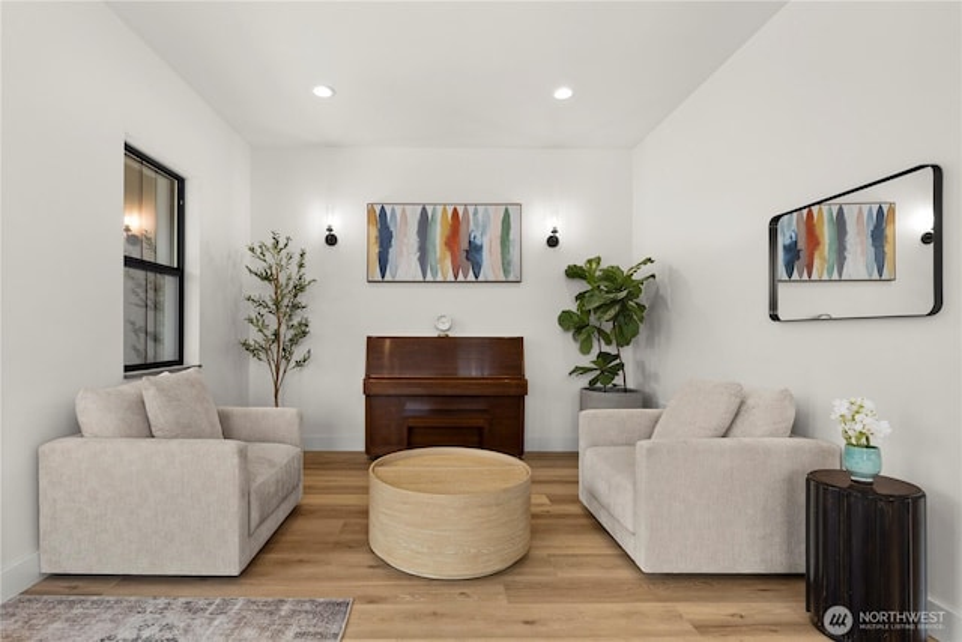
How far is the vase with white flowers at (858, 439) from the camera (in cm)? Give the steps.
Edge pixels: (855, 397), (873, 480)
True size: about 29.7 cm
Apparent size = sqrt((873 - 855)^2 + (480 - 397)^2) = 85 px
Focal length: about 510 px
Distance = focal length * true size / apparent size = 510 * 29.7 / 85 = 178.2 cm
